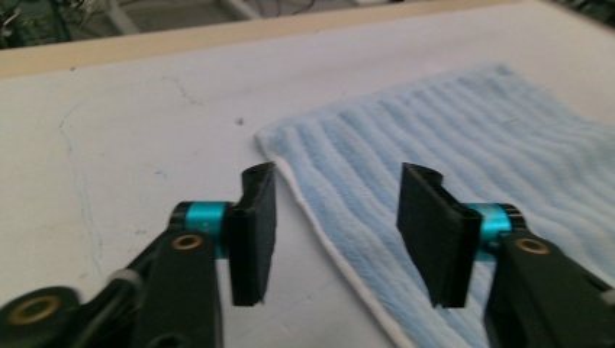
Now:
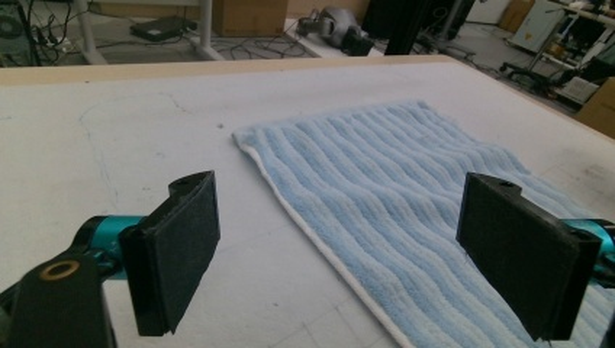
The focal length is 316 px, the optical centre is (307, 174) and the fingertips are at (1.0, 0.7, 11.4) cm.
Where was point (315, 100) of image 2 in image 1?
[362, 74]
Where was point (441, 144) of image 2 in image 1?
[537, 130]
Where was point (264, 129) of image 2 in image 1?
[298, 126]
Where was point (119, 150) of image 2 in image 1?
[108, 170]
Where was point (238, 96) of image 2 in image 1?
[263, 74]
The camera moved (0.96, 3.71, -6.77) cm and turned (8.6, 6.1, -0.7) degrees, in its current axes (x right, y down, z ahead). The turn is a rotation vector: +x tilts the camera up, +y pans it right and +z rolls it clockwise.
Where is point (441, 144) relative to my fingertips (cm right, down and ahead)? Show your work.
In image 1: (537, 130)
Lens distortion: small
Without the rotation = (537, 130) rotated by (-8.6, -6.1, 0.7) degrees = (488, 181)
Parallax in x = 488 − 441 = 47 px
Pixels from centre = 488 − 307 = 181 px
Depth = (focal length × move right − pixels from centre × move ahead) ÷ parallax = (316 × 0.96 − 181 × (-6.77)) ÷ 47 = (303.36 − (-1225.37)) ÷ 47 = 1528.73 ÷ 47 = 32.5 cm
Right of the camera = (x − centre x) × depth ÷ focal length = (441 − 307) × 32.5 ÷ 316 = 13.8 cm
Down from the camera = (y − centre y) × depth ÷ focal length = (144 − 174) × 32.5 ÷ 316 = -3.1 cm
Offset = (right, down, depth) − fingertips = (13.8, -3.1, 32.5) − (1.0, 0.7, 11.4) = (12.8, -3.8, 21.1) cm
Between the fingers? no
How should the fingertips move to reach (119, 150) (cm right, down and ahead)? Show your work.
In image 1: (108, 170)
Lens distortion: small
Without the rotation = (108, 170) rotated by (-8.6, -6.1, 0.7) degrees = (55, 216)
Parallax in y = 216 − 150 = 66 px
Pixels from centre = 216 − 174 = 42 px
Depth = (focal length × move down − pixels from centre × move ahead) ÷ parallax = (316 × 3.71 − 42 × (-6.77)) ÷ 66 = (1172.36 − (-284.34)) ÷ 66 = 1456.7 ÷ 66 = 22.1 cm
Right of the camera = (x − centre x) × depth ÷ focal length = (119 − 307) × 22.1 ÷ 316 = -13.1 cm
Down from the camera = (y − centre y) × depth ÷ focal length = (150 − 174) × 22.1 ÷ 316 = -1.7 cm
Offset = (right, down, depth) − fingertips = (-13.1, -1.7, 22.1) − (1.0, 0.7, 11.4) = (-14.1, -2.4, 10.7) cm
Between the fingers? no
